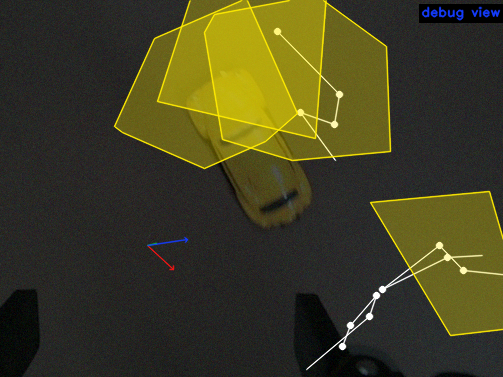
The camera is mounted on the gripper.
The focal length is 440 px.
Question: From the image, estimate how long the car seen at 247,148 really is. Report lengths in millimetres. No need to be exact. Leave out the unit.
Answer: 104

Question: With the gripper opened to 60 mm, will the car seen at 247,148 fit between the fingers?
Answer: Yes.

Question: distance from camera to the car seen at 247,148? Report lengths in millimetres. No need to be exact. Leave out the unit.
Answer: 265

